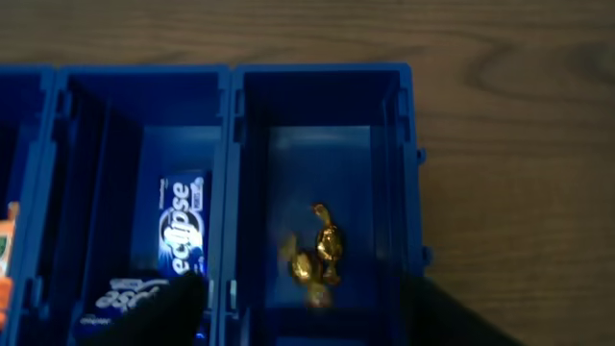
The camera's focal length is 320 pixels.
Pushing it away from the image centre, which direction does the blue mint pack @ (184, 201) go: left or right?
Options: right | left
left
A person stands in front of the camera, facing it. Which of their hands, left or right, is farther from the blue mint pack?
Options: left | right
left
